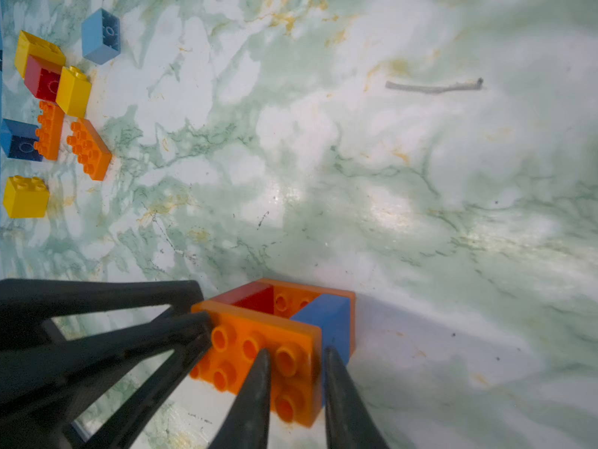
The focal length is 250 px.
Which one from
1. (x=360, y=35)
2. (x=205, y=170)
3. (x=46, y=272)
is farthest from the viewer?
(x=46, y=272)

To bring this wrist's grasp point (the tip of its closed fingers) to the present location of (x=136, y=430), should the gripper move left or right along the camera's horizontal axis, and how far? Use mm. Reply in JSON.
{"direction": "left", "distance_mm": 64}

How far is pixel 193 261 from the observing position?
0.192m

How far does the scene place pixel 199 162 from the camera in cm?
18.6

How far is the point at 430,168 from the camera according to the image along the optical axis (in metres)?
0.123

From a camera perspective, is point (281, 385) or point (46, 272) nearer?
point (281, 385)

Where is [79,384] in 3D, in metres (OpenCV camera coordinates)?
(-0.070, 0.047, 0.077)

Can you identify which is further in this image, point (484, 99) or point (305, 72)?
point (305, 72)

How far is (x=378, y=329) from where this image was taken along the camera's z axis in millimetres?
135

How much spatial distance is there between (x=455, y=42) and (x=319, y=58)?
6.7 cm

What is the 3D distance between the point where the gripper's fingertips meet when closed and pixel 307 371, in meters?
0.006

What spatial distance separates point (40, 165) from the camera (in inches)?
12.03

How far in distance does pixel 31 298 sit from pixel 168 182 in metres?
0.122

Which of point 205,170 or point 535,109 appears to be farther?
point 205,170

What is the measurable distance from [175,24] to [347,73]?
0.511ft

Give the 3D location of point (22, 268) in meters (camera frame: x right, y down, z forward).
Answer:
(-0.387, 0.058, 0.337)

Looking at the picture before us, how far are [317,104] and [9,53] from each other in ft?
1.644

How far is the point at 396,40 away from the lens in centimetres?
12.7

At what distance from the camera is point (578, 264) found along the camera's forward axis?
0.103 meters

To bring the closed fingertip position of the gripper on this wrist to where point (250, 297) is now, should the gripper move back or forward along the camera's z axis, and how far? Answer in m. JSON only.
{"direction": "forward", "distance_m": 0.042}

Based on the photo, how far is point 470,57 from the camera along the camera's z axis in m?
0.115

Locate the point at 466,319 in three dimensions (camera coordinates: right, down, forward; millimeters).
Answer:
(77, 41, 119)

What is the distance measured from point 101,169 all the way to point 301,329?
25.6 centimetres

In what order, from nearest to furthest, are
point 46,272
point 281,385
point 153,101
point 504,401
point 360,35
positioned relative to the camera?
point 281,385 → point 504,401 → point 360,35 → point 153,101 → point 46,272

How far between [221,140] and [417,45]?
128mm

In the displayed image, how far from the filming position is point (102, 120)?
242mm

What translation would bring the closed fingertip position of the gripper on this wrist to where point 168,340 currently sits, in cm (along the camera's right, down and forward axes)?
(-5.4, -0.6, 0.3)
